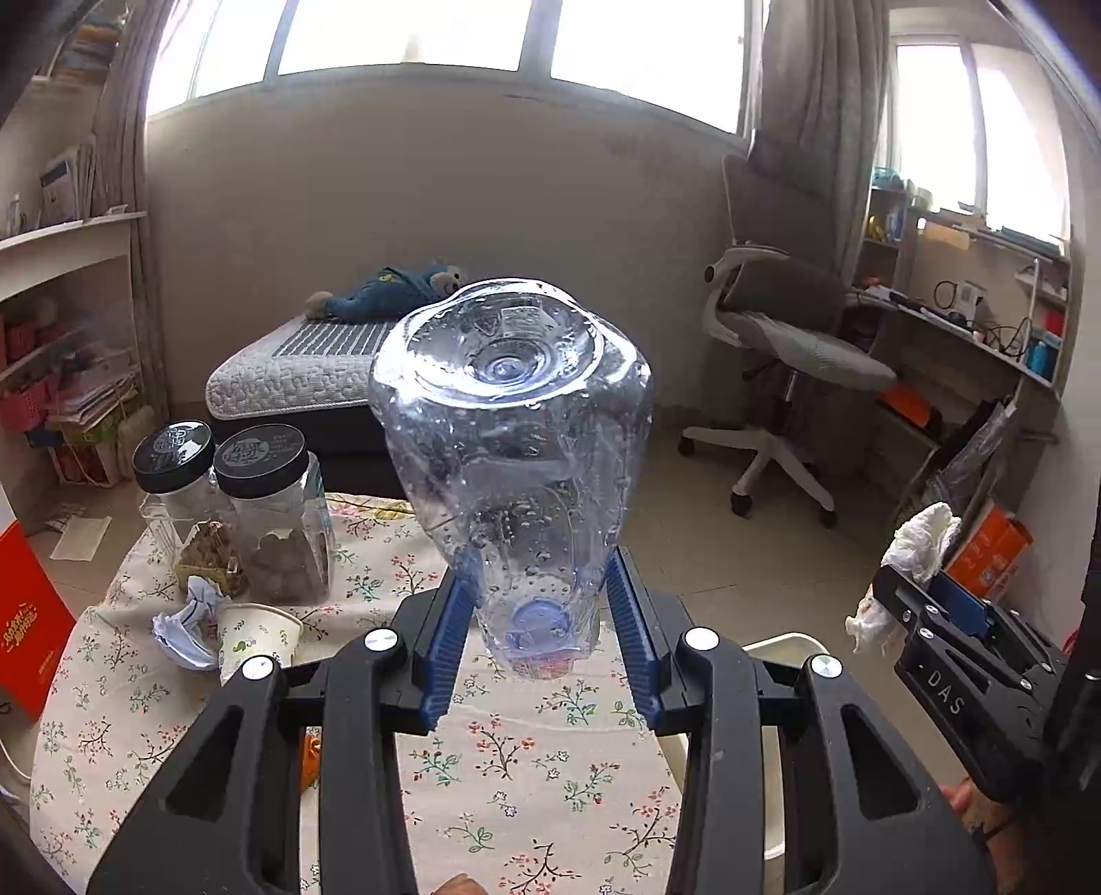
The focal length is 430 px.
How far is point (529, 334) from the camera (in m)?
0.085
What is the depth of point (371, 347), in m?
0.670
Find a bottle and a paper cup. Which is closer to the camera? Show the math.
Bottle: at (510, 402), depth ≈ 7.3 cm
Paper cup: at (250, 629), depth ≈ 26.6 cm
Depths: 7.3 < 26.6
Closer: bottle
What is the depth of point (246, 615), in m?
0.276
